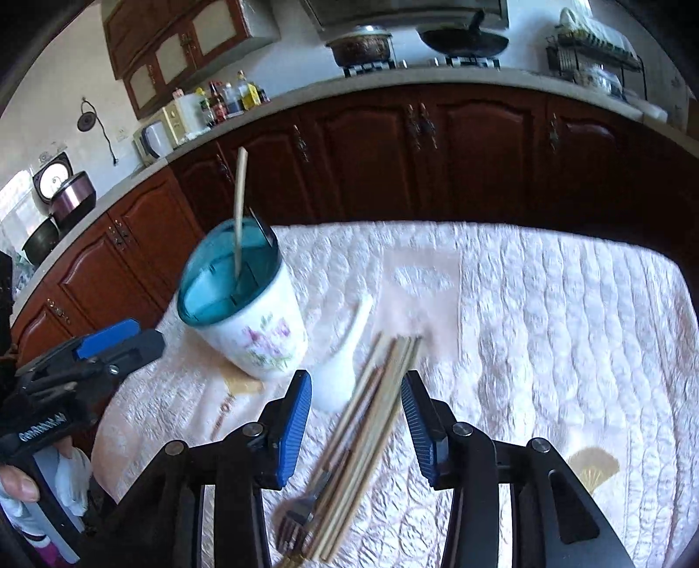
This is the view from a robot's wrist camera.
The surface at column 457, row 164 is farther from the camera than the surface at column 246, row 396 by 435 mm.
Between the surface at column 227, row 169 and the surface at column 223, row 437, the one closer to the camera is the surface at column 223, row 437.
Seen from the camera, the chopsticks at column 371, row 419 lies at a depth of 232 mm.
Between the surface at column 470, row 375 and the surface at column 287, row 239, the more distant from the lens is the surface at column 287, row 239.
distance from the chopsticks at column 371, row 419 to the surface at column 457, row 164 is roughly 803 mm
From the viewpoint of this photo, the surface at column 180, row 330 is 372 mm away.
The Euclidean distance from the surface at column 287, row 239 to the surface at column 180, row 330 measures 229 mm.
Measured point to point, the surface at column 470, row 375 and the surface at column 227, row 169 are 1179 mm apart.
